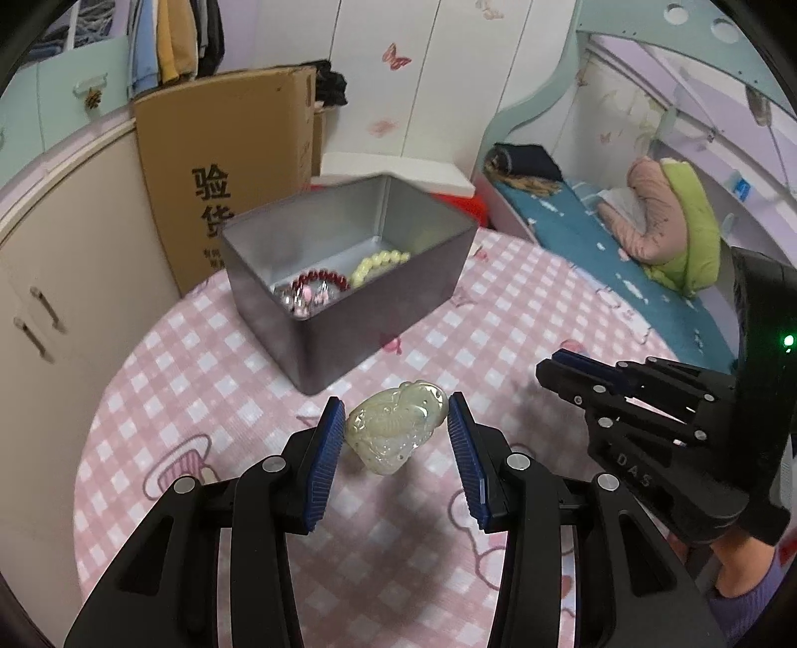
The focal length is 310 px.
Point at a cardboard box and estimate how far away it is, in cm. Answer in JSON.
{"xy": [224, 164], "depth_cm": 59.5}
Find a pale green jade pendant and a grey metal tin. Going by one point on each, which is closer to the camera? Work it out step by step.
Pale green jade pendant: pixel (396, 431), depth ≈ 11.1 cm
Grey metal tin: pixel (389, 319), depth ≈ 17.7 cm
Comparison: 11.1 < 17.7
Closer: pale green jade pendant
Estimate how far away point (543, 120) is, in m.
1.163
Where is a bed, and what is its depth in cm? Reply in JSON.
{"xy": [581, 229], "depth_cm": 110.3}
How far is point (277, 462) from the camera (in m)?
0.078
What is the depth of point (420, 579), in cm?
11.6
